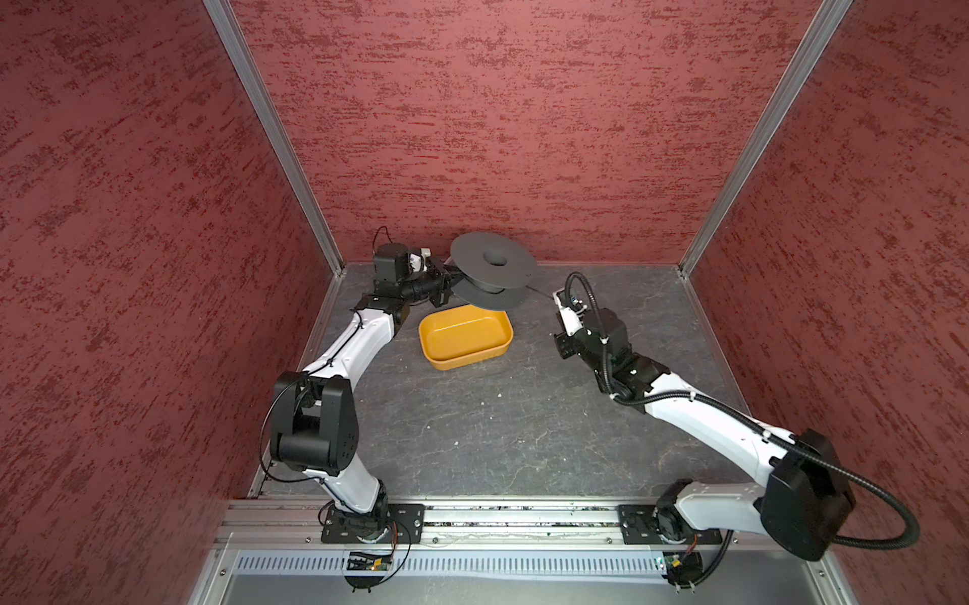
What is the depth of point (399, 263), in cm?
68.8
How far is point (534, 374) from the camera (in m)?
0.98
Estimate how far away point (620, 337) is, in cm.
59.9
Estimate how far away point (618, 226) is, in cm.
114.2
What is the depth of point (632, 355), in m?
0.64
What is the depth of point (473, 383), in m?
0.97
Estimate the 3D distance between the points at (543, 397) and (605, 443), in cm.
18.2
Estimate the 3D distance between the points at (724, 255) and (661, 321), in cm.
26.4
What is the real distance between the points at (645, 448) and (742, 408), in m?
0.33
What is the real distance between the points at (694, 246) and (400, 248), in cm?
95.4
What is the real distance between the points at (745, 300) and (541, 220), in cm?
60.4
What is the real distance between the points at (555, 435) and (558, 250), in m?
0.60
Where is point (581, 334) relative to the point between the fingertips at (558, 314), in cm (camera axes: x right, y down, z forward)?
2.3, 3.4, -11.5
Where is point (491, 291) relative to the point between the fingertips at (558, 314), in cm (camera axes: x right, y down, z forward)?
-15.2, -5.1, -0.6
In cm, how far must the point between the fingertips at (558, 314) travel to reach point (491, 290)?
16.1
